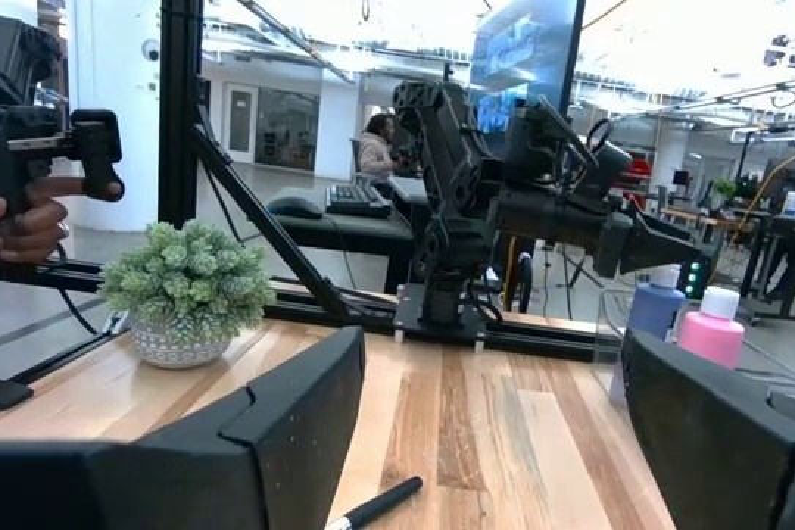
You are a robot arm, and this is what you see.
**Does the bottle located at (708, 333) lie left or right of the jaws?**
From what I can see, right.

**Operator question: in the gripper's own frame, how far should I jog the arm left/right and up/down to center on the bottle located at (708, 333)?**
It's 216 mm to the right and 143 mm down in the gripper's frame.

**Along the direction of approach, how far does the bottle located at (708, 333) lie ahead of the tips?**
It's 269 mm.

